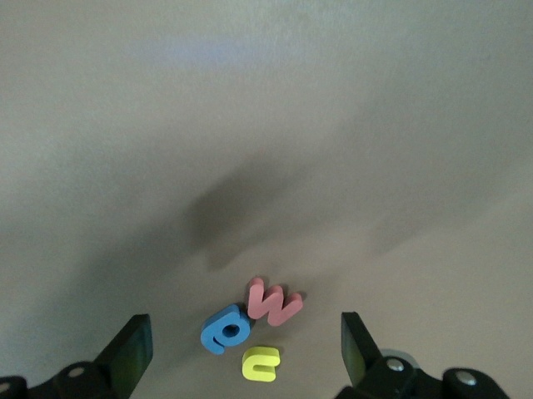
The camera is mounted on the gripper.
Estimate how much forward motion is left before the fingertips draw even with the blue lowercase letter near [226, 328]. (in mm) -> It's 44 mm.
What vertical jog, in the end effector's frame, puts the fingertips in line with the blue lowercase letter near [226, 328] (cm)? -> Move the gripper 3.0 cm down.
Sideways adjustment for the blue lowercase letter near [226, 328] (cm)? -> 1.6 cm left or so.
